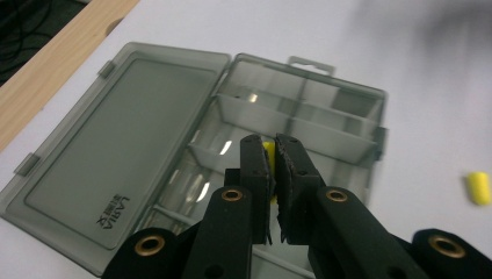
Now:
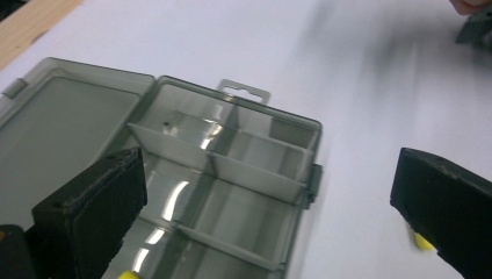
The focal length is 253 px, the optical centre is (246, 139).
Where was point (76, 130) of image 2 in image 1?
[160, 104]
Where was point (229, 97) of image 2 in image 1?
[300, 70]
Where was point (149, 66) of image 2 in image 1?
[216, 47]
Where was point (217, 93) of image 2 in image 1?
[289, 68]
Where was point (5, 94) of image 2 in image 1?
[100, 74]
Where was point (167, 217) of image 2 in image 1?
hidden
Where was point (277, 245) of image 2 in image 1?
hidden
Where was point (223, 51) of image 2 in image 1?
[280, 33]
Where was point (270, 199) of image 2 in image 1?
[336, 161]
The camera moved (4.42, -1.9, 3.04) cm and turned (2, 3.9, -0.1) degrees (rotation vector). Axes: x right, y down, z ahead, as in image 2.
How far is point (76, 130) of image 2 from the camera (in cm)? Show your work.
Same point in image 1: (160, 104)
Lens distortion: small
Corrected for the turn = (160, 104) rotated by (-2, -3.9, 0.1) degrees = (141, 112)
Shift in x = 141 - 76 = 65 px
Pixels from centre = 141 - 246 = -105 px
Depth = (focal length * move right - pixels from centre * move ahead) / shift = (253 * 4.42 - (-105) * 3.04) / 65 = (1118.26 - (-319.2)) / 65 = 1437.46 / 65 = 22.1 cm
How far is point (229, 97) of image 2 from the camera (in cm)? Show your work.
Same point in image 1: (300, 70)
Lens distortion: small
Corrected for the turn = (300, 70) rotated by (-2, -3.9, 0.1) degrees = (282, 80)
Shift in x = 282 - 229 = 53 px
Pixels from centre = 282 - 246 = 36 px
Depth = (focal length * move right - pixels from centre * move ahead) / shift = (253 * 4.42 - 36 * 3.04) / 53 = (1118.26 - 109.44) / 53 = 1008.82 / 53 = 19.0 cm
